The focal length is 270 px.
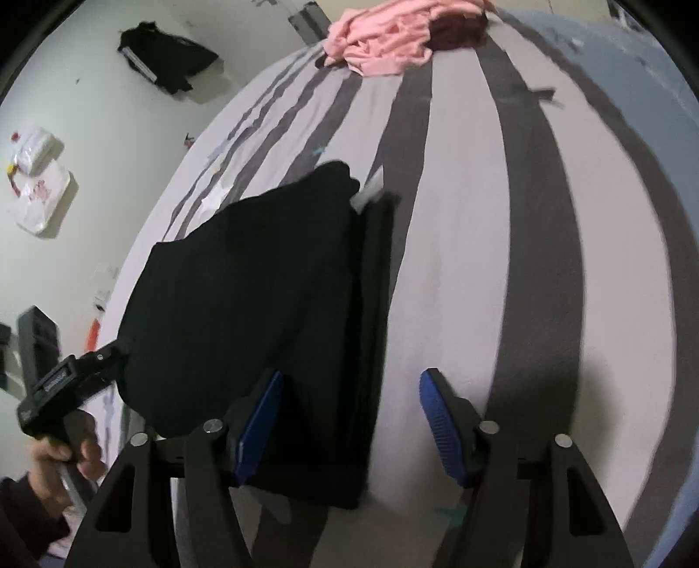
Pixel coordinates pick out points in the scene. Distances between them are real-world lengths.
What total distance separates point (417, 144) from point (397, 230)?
0.084 m

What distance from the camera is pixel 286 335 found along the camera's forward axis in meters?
0.133

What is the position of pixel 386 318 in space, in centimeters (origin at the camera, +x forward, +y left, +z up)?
(13.9, -2.0, -0.7)

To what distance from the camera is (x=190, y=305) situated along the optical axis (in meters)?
0.170

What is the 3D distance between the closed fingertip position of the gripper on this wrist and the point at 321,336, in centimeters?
2.6

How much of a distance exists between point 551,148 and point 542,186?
1.71 inches

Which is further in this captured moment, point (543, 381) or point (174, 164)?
point (174, 164)

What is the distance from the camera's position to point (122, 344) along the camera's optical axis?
0.586 ft

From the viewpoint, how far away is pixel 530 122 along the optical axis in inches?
5.40

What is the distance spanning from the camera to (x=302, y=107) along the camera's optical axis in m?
0.317

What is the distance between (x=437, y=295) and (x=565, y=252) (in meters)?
0.075

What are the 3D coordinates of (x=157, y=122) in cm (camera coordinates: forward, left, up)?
(127.1, 138.9, 133.7)

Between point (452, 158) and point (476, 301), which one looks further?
point (452, 158)

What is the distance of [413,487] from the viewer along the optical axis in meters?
0.101

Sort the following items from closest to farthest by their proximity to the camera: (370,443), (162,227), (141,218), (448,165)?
1. (370,443)
2. (448,165)
3. (162,227)
4. (141,218)

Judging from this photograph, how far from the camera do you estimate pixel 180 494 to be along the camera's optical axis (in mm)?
159

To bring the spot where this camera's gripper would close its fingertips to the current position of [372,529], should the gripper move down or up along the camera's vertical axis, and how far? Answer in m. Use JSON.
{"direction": "down", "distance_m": 0.073}

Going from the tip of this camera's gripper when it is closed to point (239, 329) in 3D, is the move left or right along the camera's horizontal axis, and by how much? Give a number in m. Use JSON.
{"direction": "left", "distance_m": 0.062}

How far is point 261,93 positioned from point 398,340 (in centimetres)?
71.4

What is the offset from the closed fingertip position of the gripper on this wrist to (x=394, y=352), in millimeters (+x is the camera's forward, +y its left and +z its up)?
(2, -22, 14)

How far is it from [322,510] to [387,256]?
0.145 meters

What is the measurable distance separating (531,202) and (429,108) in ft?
0.462

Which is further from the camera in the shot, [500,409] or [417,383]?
[417,383]

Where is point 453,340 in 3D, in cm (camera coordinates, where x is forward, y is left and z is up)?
(12.0, -4.9, -1.6)

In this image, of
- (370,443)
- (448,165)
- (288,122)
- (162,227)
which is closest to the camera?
(370,443)

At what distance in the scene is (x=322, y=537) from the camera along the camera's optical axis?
4.17 inches

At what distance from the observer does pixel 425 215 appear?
0.495ft
